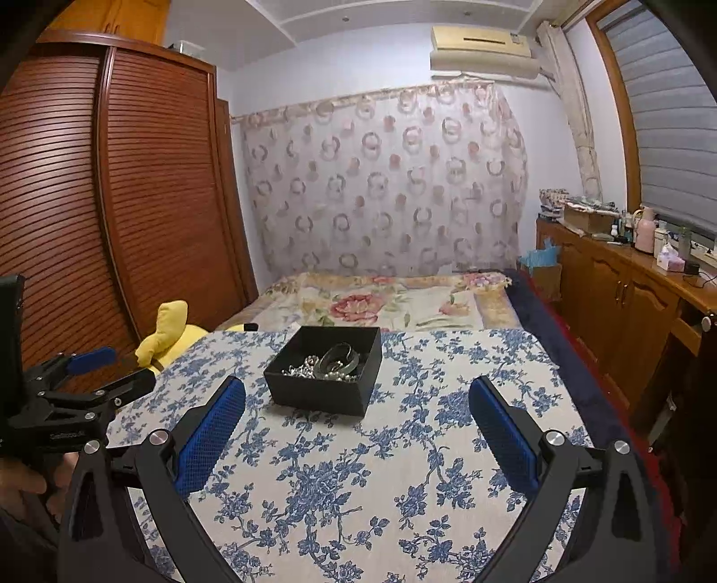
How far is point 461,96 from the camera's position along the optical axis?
5.150ft

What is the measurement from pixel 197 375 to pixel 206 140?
125.9 cm

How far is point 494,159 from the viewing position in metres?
1.716

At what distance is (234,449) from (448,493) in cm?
24.6

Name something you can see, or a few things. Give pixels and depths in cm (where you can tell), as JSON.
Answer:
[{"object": "bangle", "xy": [336, 356]}, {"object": "box", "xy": [321, 395], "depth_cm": 31.9}]

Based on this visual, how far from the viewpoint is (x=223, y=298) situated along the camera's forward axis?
131.6 centimetres

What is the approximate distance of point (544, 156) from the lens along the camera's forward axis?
1613 mm

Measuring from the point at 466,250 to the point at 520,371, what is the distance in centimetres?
191.8

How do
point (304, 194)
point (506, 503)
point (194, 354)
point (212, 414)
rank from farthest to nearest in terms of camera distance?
1. point (304, 194)
2. point (194, 354)
3. point (506, 503)
4. point (212, 414)

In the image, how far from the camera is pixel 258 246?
238.1 cm

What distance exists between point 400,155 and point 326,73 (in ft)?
3.211

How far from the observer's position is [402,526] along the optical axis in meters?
0.181

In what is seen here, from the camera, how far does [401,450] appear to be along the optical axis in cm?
26.3

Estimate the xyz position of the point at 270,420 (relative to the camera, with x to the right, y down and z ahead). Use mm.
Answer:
(-113, 153, 325)

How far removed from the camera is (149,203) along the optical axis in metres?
0.802

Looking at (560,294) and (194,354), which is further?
(560,294)

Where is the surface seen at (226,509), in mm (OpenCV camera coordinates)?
(-133, 211, 199)

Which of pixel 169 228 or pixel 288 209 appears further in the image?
pixel 288 209
